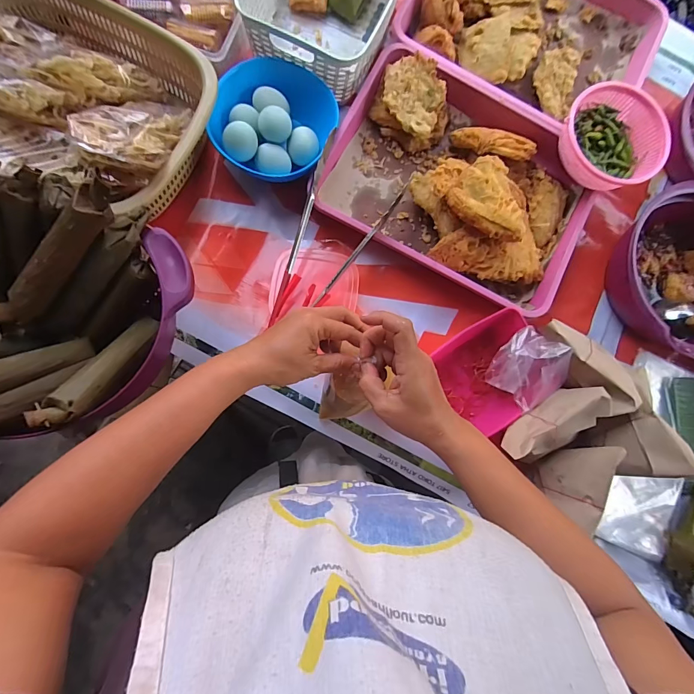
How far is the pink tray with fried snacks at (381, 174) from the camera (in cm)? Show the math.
Edges: (342, 118), (577, 243)
Physical span ≈ 35.8 cm
Span in the image = √((577 - 342)² + (243 - 118)²) = 266 px
Focal length ≈ 370 px
Distance = focal length × physical span / span in the image = 370 × 35.8 / 266 = 49.8 cm
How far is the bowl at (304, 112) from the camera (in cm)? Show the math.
Edges: (218, 82), (326, 142)
Physical span ≈ 16.4 cm
Span in the image = √((326 - 218)² + (142 - 82)²) = 124 px
Distance = focal length × physical span / span in the image = 370 × 16.4 / 124 = 48.9 cm
